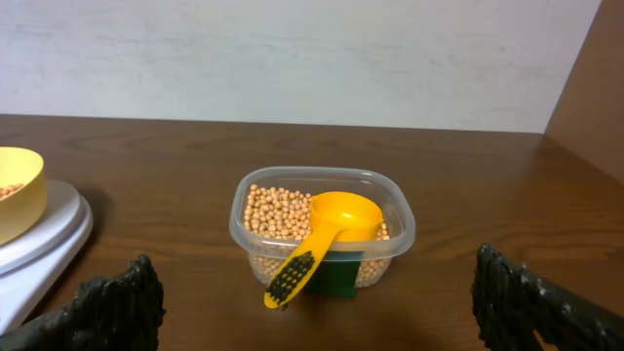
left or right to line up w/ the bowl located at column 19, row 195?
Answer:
My answer: left.
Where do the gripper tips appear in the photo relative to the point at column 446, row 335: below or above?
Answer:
In the photo, the gripper tips are above the point at column 446, row 335.
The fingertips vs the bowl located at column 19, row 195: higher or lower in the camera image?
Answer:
In the camera image, the fingertips appear lower than the bowl located at column 19, row 195.
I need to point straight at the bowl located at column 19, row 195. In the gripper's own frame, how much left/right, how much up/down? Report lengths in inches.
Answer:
Move the gripper 9.3 in left and 2.0 in down.
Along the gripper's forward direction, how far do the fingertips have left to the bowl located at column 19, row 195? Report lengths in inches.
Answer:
About 6.0 in.
